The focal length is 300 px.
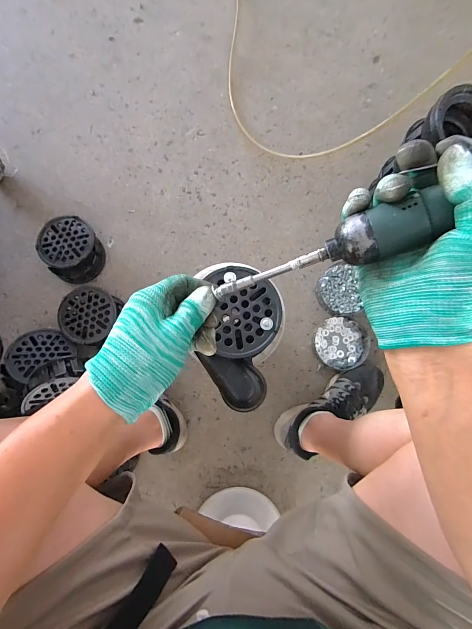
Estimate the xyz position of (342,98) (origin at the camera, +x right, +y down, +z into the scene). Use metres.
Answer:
(0.290, -0.592, 0.819)

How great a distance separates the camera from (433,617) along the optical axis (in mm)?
275

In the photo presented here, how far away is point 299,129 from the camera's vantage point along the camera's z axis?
0.810 metres

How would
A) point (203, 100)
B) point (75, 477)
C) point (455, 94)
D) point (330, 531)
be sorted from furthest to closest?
point (203, 100)
point (455, 94)
point (330, 531)
point (75, 477)

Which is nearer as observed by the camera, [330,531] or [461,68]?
[330,531]

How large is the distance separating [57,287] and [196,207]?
15.66 inches

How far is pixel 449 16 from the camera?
0.840 meters

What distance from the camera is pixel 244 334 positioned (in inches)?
17.30

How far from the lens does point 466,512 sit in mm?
221

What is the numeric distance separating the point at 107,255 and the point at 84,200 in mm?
159

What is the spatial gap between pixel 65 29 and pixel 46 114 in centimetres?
24.9

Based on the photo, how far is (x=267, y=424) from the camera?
2.393ft

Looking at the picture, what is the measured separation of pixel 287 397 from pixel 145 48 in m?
1.004

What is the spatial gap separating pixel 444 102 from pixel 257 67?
0.524m

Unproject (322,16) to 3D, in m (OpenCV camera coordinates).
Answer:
(0.246, -0.845, 0.848)

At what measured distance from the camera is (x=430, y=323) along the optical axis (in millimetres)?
209

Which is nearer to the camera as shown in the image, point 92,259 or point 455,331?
point 455,331

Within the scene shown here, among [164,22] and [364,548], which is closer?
[364,548]

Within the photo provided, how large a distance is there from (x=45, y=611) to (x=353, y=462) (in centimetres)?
39.9

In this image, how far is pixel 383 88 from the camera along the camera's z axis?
824 mm

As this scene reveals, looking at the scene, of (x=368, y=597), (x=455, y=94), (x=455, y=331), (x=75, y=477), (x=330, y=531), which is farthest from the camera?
(x=455, y=94)

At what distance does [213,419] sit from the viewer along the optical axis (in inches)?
28.51

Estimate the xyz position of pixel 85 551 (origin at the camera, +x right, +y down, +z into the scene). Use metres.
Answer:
(-0.157, 0.248, 0.312)
